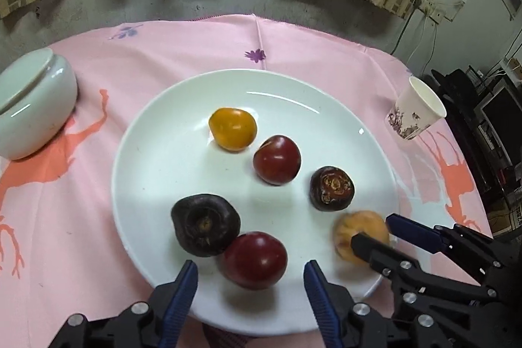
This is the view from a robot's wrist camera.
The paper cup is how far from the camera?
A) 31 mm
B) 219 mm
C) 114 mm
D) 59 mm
B)
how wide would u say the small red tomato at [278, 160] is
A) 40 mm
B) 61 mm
A)
